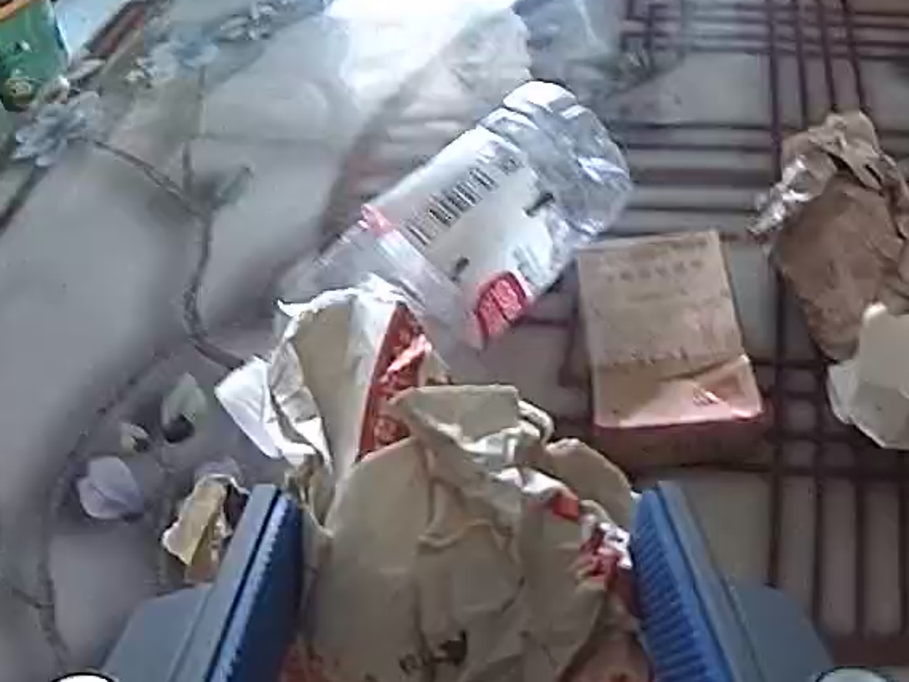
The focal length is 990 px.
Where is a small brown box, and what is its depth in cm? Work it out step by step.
Location: (676, 395)
Endpoints: (589, 361), (742, 340)
Size in the image = √((742 − 589)² + (361 − 340)²) = 154 px
Real size ≈ 5.3 cm
Distance = focal length × real size / size in the image = 990 × 5.3 / 154 = 34.1 cm
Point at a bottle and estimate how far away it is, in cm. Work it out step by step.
Location: (489, 222)
Endpoints: (414, 169), (539, 295)
Size in the image = √((539 − 414)² + (295 − 169)²) = 177 px
Real size ≈ 6.4 cm
Distance = focal length × real size / size in the image = 990 × 6.4 / 177 = 35.8 cm
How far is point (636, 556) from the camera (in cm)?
11.3
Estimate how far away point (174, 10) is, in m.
0.616
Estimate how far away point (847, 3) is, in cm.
50.3
